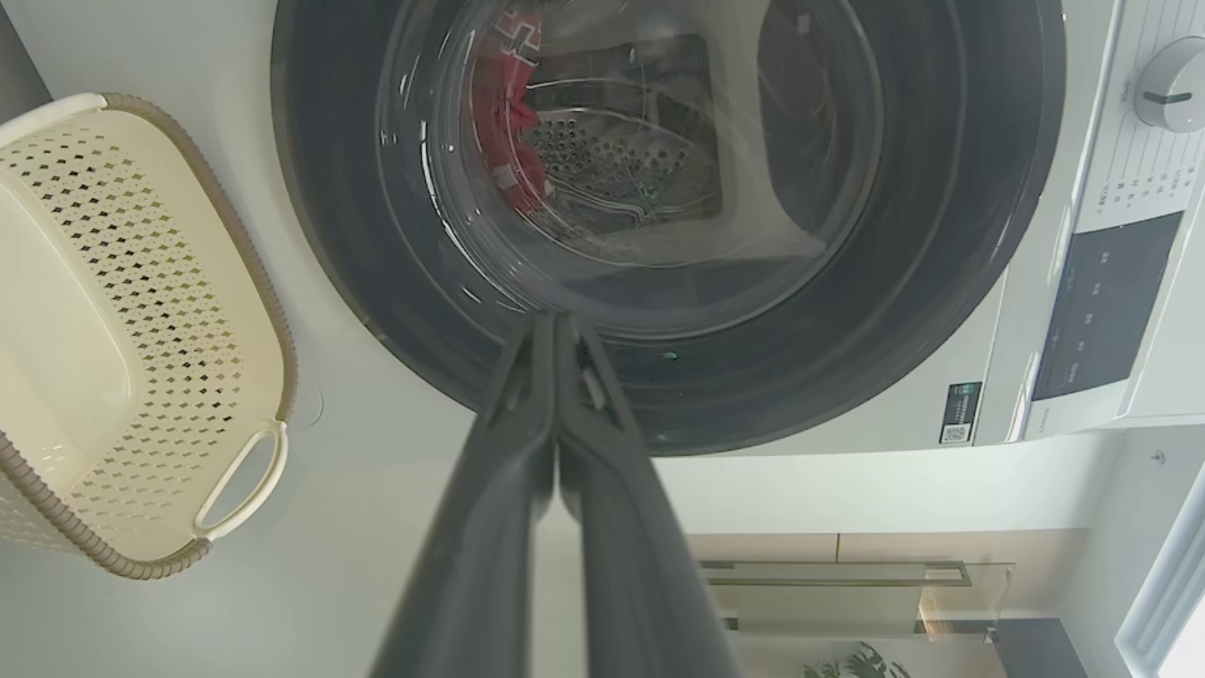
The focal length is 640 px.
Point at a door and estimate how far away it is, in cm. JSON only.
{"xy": [332, 152], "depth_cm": 39.9}
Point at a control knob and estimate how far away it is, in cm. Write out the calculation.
Location: (1186, 86)
Edges: (1173, 133), (1202, 38)
Size in the image = sqrt((1202 - 1173)^2 + (133 - 38)^2) = 99 px
Physical size: about 5.3 cm
Distance = focal length * physical size / size in the image = 640 * 5.3 / 99 = 34.3 cm
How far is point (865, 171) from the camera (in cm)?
37.9
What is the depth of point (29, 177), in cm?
41.5
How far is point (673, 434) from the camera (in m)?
0.464
